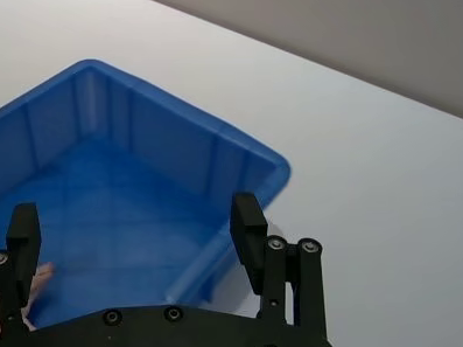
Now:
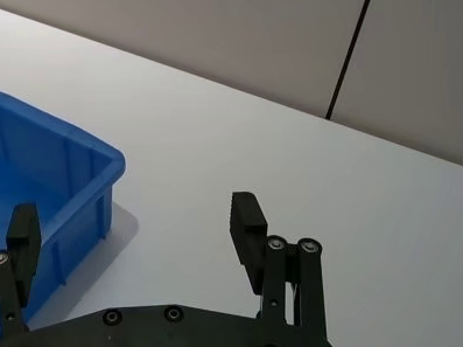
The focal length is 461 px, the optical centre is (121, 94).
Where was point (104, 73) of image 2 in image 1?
[224, 58]
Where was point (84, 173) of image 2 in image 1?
[232, 176]
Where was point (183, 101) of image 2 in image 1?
[319, 96]
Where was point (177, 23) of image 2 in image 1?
[314, 8]
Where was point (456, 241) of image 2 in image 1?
out of view
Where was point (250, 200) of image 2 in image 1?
on the gripper
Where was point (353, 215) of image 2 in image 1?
out of view
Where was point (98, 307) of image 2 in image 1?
hidden
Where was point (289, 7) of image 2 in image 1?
out of view
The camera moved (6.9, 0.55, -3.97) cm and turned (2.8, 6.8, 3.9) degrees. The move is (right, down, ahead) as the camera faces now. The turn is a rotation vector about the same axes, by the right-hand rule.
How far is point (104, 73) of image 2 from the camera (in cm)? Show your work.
In image 1: (224, 58)
Lens distortion: small
Without the rotation = (224, 58) rotated by (-2.8, -6.8, -3.9) degrees = (166, 76)
Disparity in x = 166 − 104 = 62 px
Pixels from centre = 166 − 121 = 45 px
Depth = (focal length × move right − pixels from centre × move ahead) ÷ disparity = (461 × 6.9 − 45 × (-3.97)) ÷ 62 = (3180.9 − (-178.65)) ÷ 62 = 3359.55 ÷ 62 = 54.2 cm
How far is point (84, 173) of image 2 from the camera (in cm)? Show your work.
In image 1: (232, 176)
Lens distortion: small
Without the rotation = (232, 176) rotated by (-2.8, -6.8, -3.9) degrees = (182, 192)
Disparity in x = 182 − 84 = 98 px
Pixels from centre = 182 − 121 = 61 px
Depth = (focal length × move right − pixels from centre × move ahead) ÷ disparity = (461 × 6.9 − 61 × (-3.97)) ÷ 98 = (3180.9 − (-242.17)) ÷ 98 = 3423.07 ÷ 98 = 34.9 cm
